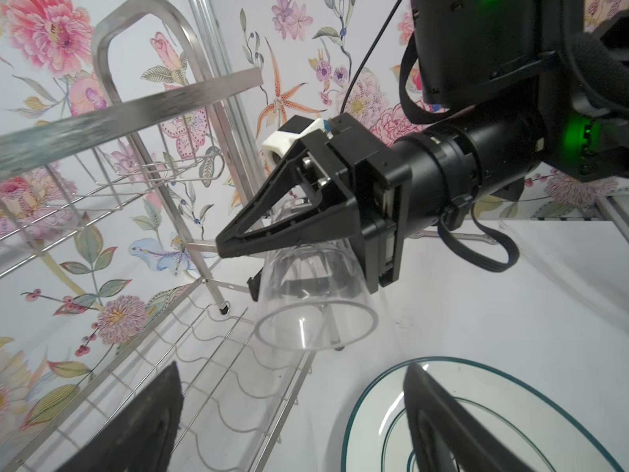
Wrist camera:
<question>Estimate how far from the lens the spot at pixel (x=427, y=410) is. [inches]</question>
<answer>3.3 in.</answer>
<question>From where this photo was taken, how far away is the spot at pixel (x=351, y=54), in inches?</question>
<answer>21.3 in.</answer>
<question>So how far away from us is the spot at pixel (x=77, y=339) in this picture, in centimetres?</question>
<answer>42.7 cm.</answer>
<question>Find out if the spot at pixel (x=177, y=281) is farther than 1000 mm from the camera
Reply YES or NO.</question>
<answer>NO.</answer>
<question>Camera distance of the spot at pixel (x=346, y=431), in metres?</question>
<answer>0.270 m.</answer>
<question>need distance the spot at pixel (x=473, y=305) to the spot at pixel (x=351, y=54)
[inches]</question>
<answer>19.1 in.</answer>
